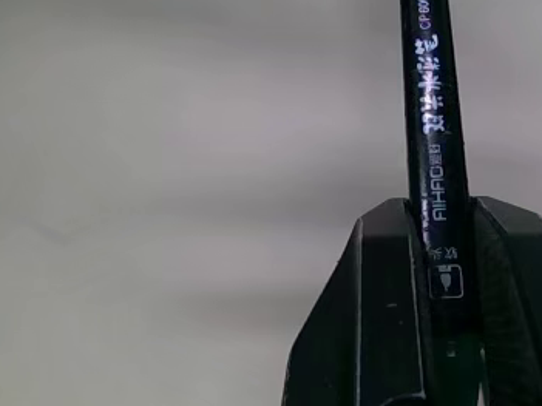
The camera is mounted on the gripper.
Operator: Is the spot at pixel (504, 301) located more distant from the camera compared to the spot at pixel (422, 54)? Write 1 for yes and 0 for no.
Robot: 0
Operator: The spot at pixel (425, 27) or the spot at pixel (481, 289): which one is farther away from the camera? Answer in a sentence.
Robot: The spot at pixel (425, 27) is further away.
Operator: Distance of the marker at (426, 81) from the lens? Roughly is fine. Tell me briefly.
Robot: About 101 mm.
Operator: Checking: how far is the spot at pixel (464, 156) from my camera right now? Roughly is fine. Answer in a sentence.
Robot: It's roughly 97 mm from the lens.
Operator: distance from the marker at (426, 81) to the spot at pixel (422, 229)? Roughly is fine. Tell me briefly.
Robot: About 27 mm.
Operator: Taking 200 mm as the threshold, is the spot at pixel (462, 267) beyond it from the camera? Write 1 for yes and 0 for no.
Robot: 0
